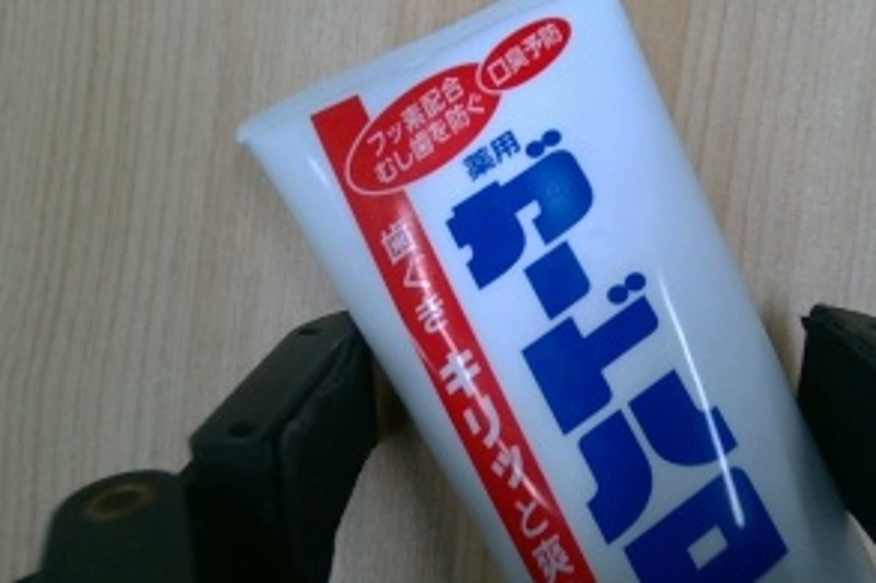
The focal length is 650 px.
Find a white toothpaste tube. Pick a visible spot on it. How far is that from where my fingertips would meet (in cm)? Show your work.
Where the fingertips would meet: pixel (582, 339), depth ≈ 11.2 cm
White toothpaste tube: pixel (572, 315), depth ≈ 7.2 cm
Ahead = object depth - fingertip depth = 7.2 - 11.2 = -4.0 cm
Right of the fingertips ≈ -0.4 cm
Down from the fingertips ≈ -0.5 cm
Straight-line distance = √(ahead² + right² + down²) = √((-4.0)² + (-0.4)² + (-0.5)²) = 4.1 cm
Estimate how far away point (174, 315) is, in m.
0.106
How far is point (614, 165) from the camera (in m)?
0.073
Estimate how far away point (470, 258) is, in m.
0.082
